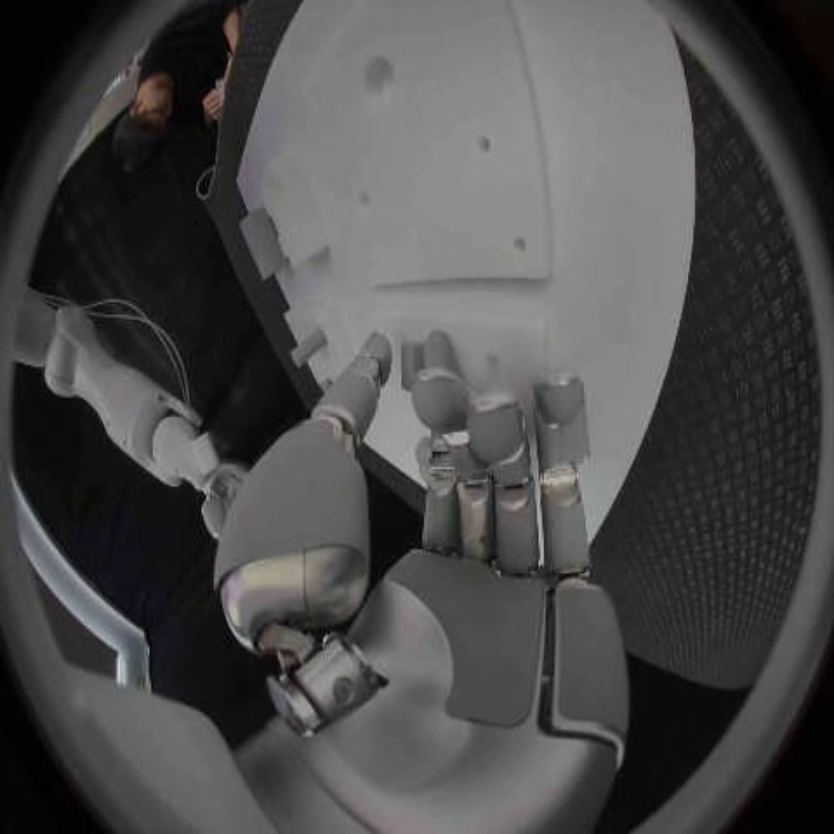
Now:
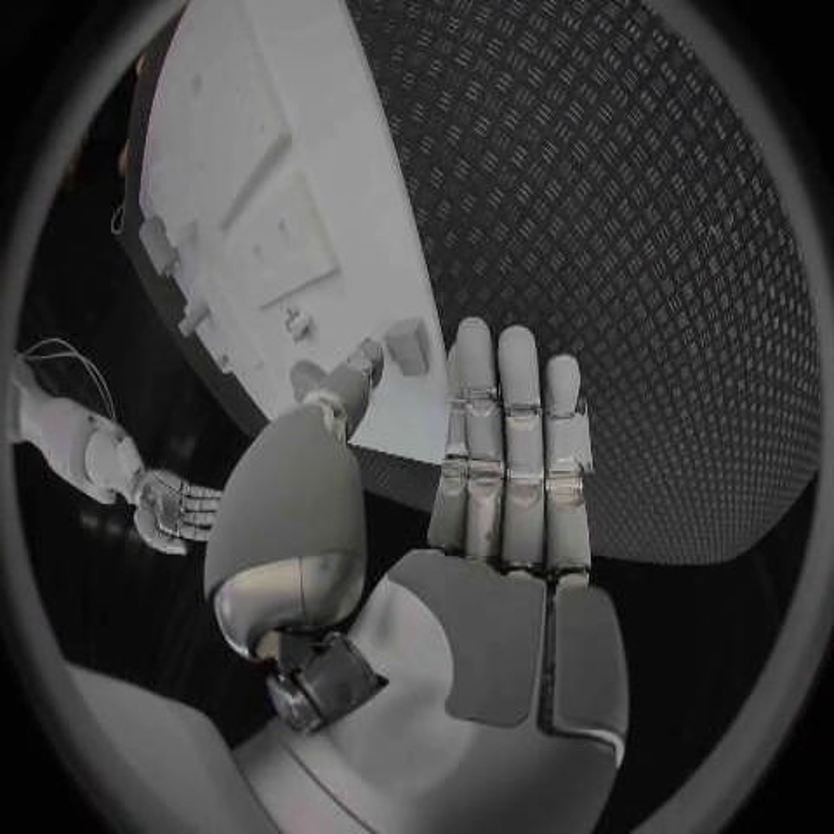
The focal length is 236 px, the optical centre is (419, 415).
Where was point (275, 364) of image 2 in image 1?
[396, 419]
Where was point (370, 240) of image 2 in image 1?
[590, 430]
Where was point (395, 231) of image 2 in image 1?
[618, 440]
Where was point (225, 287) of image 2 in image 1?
[353, 329]
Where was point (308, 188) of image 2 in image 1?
[546, 343]
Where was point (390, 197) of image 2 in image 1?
[631, 416]
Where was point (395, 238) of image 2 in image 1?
[614, 444]
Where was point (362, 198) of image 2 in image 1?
[604, 397]
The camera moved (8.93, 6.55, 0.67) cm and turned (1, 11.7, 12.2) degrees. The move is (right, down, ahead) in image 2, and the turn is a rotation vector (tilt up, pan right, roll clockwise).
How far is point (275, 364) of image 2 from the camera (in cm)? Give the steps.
Same point in image 1: (396, 419)
Lens distortion: too large to triangulate
Estimated depth ≈ 23.7 cm
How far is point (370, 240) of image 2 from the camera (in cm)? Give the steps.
Same point in image 1: (590, 430)
Lens distortion: too large to triangulate
Estimated depth ≈ 11.0 cm
